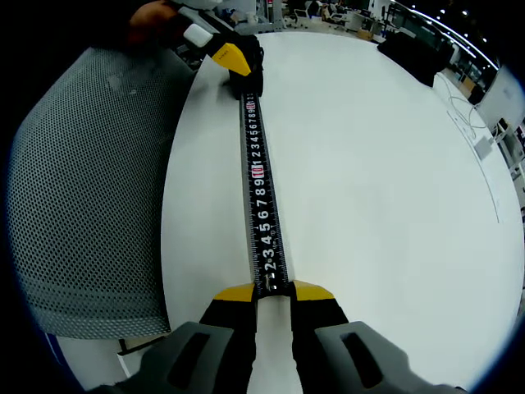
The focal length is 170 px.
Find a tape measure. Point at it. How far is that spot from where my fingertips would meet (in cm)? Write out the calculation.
Where the fingertips would meet: pixel (274, 281), depth ≈ 12.5 cm
Tape measure: pixel (267, 256), depth ≈ 12.1 cm
Forward = object depth − fingertip depth = 12.1 − 12.5 = -0.4 cm
Right of the fingertips ≈ -0.6 cm
Down from the fingertips ≈ -2.3 cm
Total distance = √(forward² + right² + down²) = √((-0.4)² + (-0.6)² + (-2.3)²) = 2.4 cm
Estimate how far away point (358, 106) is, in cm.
20.1
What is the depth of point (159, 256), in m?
0.149
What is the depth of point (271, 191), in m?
0.142
